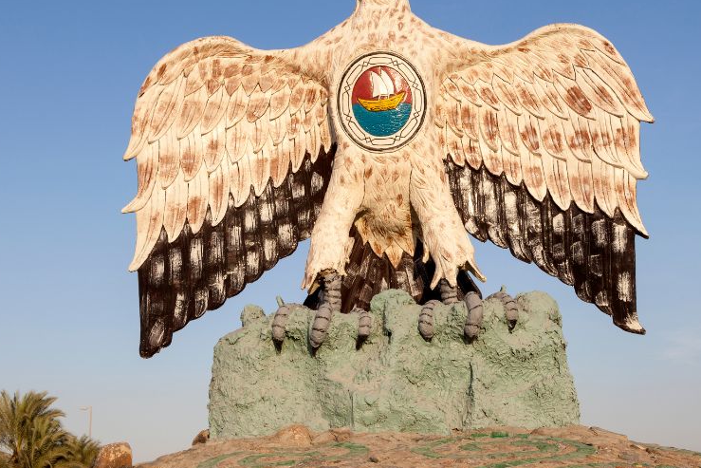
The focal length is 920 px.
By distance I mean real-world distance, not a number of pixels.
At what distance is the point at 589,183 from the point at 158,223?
4458 millimetres

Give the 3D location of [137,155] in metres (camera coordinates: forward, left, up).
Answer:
(9.51, 2.19, 0.81)

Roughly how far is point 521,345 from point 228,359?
2.81 metres

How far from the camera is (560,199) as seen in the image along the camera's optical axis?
9.47 metres

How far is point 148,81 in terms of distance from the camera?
9.56m

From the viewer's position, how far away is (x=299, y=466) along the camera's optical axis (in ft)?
23.3

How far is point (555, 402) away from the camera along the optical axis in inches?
330

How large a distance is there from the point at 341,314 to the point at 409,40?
293 centimetres

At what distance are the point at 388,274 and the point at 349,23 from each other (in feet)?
8.90

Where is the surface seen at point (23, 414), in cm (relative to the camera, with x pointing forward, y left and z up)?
(1847, 649, -358)

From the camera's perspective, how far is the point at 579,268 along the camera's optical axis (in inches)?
372

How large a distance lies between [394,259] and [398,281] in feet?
0.82

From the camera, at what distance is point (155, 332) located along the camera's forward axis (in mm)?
9547

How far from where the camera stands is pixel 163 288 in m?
9.58

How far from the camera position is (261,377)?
28.7 feet

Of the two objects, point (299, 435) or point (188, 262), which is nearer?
point (299, 435)

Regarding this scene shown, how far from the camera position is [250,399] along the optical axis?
867 cm

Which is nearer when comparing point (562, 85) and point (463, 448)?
point (463, 448)

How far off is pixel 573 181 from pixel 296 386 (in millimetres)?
3531

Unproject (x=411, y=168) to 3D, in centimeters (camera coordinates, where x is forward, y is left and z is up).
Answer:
(934, -62, 67)
